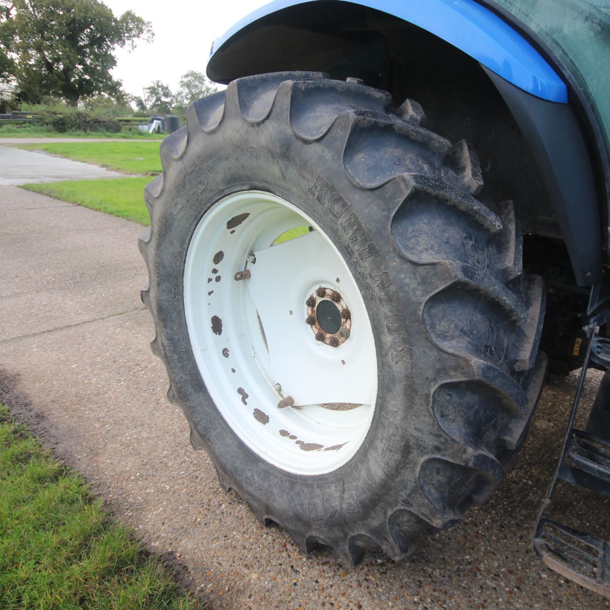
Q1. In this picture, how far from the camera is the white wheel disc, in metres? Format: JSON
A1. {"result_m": 2.12}

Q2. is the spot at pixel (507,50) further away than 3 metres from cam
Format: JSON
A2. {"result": false}

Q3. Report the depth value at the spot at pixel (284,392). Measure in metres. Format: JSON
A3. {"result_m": 2.13}

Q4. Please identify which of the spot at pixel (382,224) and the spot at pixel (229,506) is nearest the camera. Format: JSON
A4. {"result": "spot at pixel (382,224)"}

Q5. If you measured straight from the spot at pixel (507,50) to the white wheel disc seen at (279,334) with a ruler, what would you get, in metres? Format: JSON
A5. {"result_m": 1.14}

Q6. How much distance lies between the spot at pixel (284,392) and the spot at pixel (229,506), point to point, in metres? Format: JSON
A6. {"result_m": 0.40}

